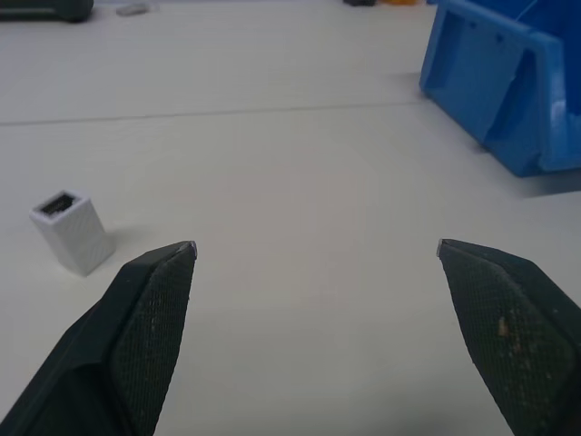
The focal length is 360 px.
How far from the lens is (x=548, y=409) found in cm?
6.1

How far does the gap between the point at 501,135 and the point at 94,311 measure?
303mm

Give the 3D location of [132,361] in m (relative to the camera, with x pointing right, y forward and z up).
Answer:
(-0.028, 0.064, -0.026)

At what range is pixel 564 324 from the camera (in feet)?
0.20

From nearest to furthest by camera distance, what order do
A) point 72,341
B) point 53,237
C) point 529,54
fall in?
point 72,341
point 53,237
point 529,54

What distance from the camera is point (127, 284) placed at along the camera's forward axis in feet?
0.24

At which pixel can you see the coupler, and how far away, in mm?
(71,231), 176 mm

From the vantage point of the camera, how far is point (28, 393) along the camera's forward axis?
55 mm

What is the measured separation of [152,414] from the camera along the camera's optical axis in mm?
71

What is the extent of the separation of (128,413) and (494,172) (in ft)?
0.96

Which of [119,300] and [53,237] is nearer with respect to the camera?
[119,300]

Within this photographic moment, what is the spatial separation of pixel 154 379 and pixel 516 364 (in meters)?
0.07

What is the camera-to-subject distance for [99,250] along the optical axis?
19.4cm

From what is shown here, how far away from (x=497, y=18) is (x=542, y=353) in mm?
289

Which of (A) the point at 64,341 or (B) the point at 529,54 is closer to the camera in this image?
(A) the point at 64,341

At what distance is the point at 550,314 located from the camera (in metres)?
0.06

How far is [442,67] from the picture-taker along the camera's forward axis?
13.30 inches

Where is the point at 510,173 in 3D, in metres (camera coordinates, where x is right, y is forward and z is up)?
(0.168, 0.277, 0.032)
